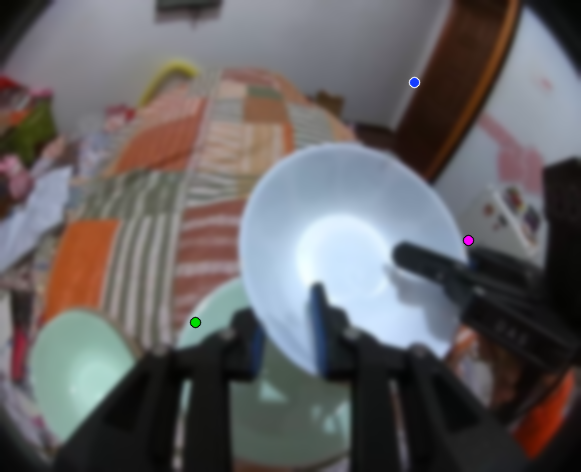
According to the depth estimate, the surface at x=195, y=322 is 17.5 centimeters from the camera.
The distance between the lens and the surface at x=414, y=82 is 160.2 centimeters.
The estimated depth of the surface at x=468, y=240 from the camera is 74.1 centimeters.
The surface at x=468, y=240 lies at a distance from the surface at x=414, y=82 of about 184.0 centimeters.
